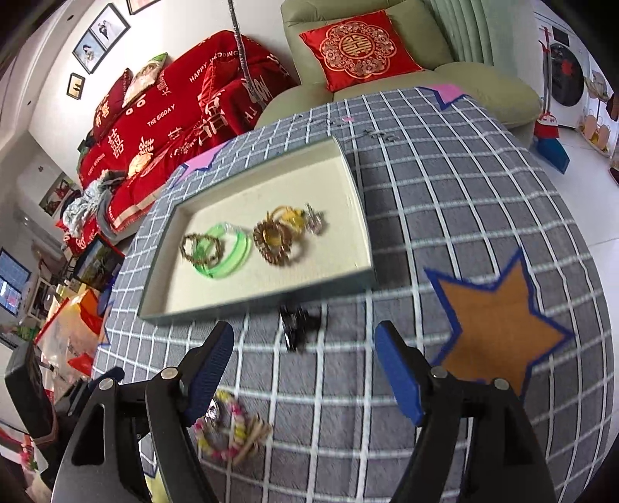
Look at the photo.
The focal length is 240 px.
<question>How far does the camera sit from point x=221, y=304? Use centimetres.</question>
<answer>~20.2 cm.</answer>
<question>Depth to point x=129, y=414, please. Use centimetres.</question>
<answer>~5.7 cm.</answer>
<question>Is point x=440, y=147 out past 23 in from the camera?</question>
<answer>No.</answer>
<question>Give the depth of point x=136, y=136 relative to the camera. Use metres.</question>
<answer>~1.352 m.</answer>
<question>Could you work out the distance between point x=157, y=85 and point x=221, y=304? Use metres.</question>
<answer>~1.820 m.</answer>
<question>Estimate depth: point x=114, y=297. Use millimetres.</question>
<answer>~370 mm.</answer>
